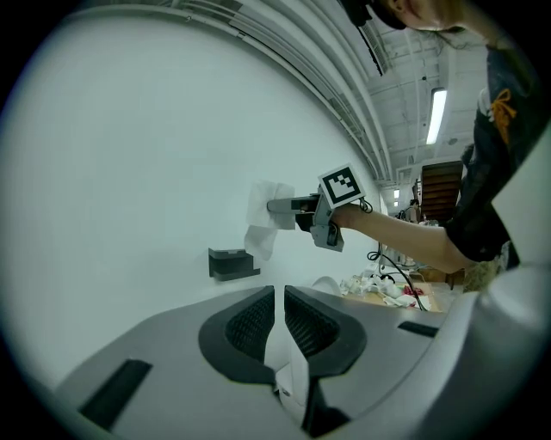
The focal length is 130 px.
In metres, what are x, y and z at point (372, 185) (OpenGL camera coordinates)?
(2.329, 0.887, -2.701)

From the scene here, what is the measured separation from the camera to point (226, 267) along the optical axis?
37.4 cm

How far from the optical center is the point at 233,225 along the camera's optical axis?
17.04 inches

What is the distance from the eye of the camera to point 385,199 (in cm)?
412.7

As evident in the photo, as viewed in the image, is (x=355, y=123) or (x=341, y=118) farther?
(x=355, y=123)

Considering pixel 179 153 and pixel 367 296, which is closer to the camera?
pixel 179 153

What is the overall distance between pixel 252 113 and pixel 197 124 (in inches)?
11.34

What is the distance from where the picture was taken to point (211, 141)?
0.388 m

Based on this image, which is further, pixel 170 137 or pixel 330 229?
pixel 170 137

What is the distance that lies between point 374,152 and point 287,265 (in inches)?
102.49

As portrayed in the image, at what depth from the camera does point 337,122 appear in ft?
4.666

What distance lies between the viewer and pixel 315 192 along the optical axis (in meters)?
0.816

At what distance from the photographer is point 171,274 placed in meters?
0.291

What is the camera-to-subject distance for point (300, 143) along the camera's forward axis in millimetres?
756

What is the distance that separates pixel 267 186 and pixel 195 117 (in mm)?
400

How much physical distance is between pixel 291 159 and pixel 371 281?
1232 mm

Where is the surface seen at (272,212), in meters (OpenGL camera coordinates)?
(-0.010, 0.019, -0.290)

